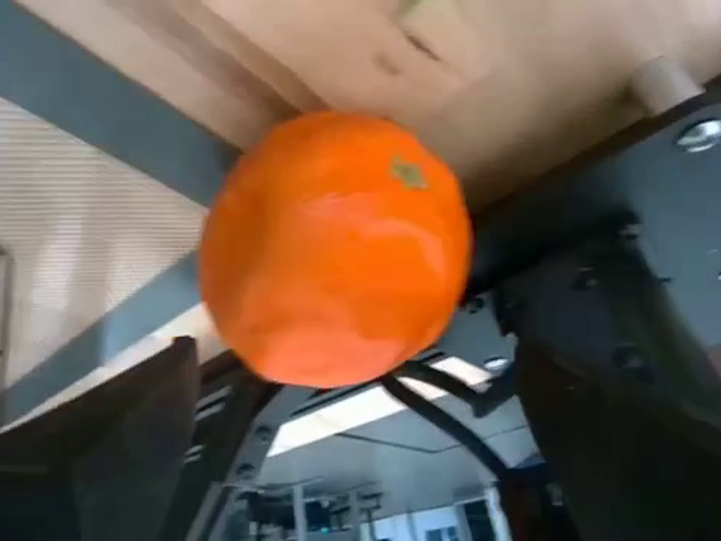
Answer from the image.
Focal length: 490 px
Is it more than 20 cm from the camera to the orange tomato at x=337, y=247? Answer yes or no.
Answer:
No
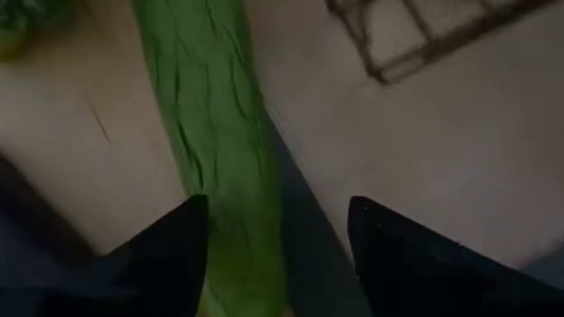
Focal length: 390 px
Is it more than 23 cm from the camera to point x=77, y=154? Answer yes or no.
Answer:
No
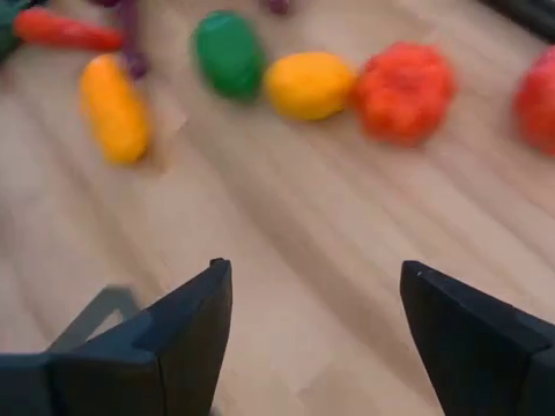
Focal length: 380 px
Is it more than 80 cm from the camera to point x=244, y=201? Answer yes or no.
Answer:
No
